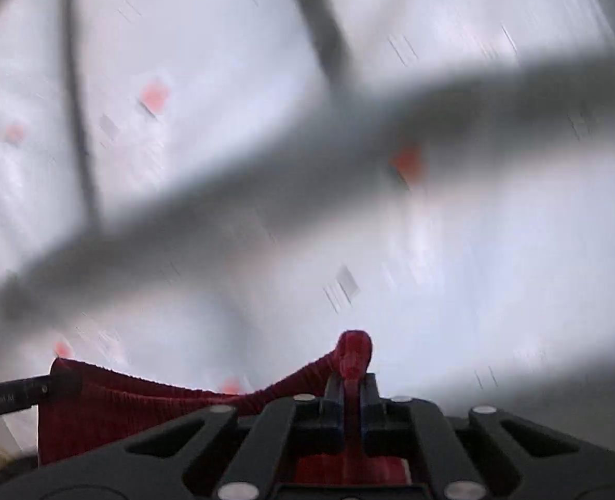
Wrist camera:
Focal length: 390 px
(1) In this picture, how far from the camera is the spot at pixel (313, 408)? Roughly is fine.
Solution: 0.09 metres
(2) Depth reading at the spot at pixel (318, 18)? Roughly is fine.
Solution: 0.60 metres
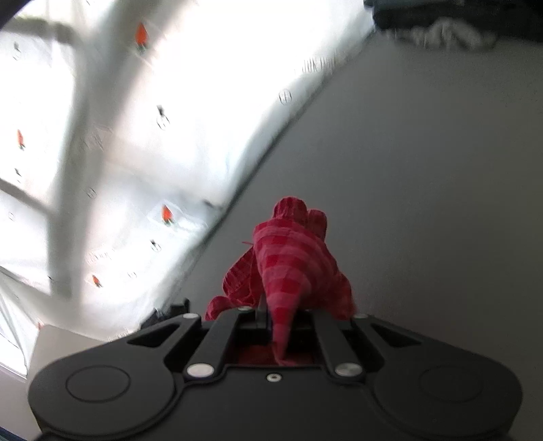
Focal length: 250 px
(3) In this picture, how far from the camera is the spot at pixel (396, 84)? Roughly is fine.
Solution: 0.33 metres
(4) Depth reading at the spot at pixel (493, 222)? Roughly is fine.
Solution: 0.17 metres
